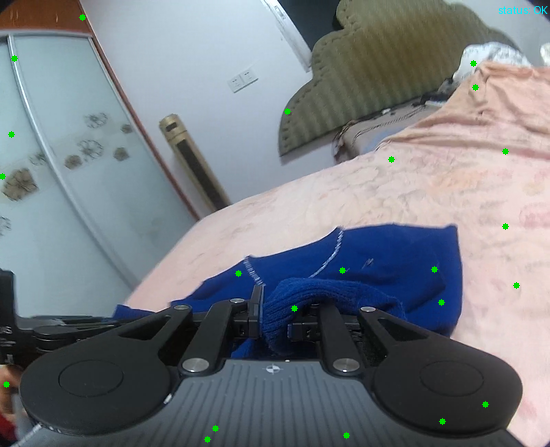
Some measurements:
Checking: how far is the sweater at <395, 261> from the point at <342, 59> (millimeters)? It comes to 1396 millimeters.
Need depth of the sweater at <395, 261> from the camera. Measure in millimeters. Estimated at 283 millimeters.
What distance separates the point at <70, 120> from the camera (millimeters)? 953 millimeters or so.
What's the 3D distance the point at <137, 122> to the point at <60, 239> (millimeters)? Around 1028 millimeters.
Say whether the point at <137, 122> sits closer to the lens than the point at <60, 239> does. Nope
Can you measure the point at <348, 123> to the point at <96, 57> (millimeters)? Close to 1843 millimeters.
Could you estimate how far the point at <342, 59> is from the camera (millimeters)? That's 1190 millimeters.
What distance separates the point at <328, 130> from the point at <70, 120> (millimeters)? About 1483 millimeters, straight-line.
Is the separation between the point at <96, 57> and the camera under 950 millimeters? Nope
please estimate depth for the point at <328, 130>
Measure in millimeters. The camera is 1408 millimeters from the point at <328, 130>.
